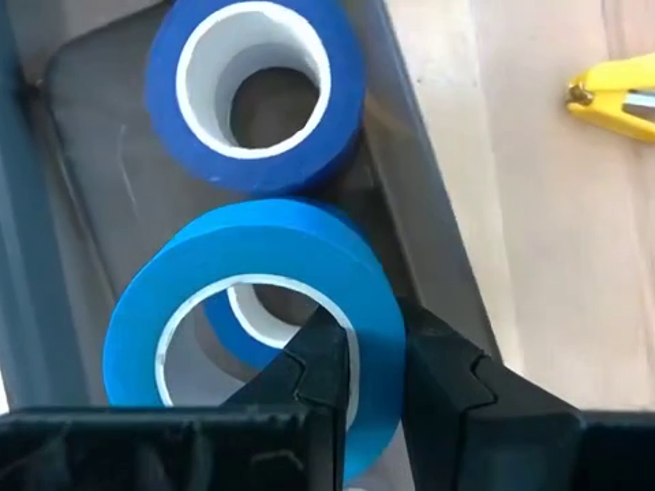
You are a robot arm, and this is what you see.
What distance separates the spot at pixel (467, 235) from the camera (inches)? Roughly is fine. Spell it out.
seven inches
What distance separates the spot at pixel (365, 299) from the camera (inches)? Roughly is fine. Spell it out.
three inches
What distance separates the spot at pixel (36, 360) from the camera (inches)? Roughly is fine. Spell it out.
seven inches
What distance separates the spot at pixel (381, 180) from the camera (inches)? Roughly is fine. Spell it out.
seven inches
